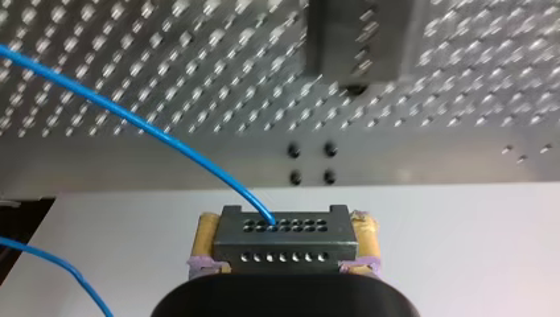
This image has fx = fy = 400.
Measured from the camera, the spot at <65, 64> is 0.293m away.
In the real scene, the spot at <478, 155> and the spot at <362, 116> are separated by 0.111m, point to point.
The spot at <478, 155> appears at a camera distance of 0.340m.
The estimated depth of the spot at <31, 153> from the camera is 0.331m.
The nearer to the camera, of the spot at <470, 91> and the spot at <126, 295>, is the spot at <470, 91>.
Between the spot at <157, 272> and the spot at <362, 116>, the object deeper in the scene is the spot at <157, 272>.
